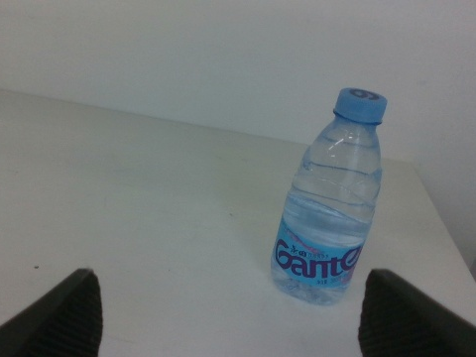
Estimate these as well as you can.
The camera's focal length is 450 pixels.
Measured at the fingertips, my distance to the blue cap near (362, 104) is 20.8cm.
